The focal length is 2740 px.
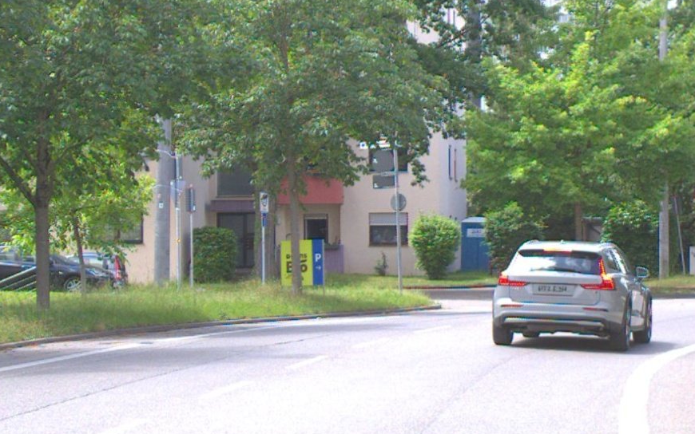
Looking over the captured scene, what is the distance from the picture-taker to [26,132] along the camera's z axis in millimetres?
41789

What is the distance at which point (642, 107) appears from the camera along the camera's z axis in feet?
263

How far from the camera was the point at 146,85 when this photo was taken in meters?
43.2

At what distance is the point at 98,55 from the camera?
4450 centimetres

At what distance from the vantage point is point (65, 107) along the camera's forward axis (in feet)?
143

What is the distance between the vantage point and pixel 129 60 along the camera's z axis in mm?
43016

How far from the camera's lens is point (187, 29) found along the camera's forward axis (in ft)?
146

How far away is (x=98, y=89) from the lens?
143 ft

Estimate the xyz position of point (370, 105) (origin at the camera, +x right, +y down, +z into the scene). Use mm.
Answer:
(473, -2332, 57710)

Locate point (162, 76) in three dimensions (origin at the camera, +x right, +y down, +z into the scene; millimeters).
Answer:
(-2932, -2213, 43431)

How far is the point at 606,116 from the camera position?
7957 cm
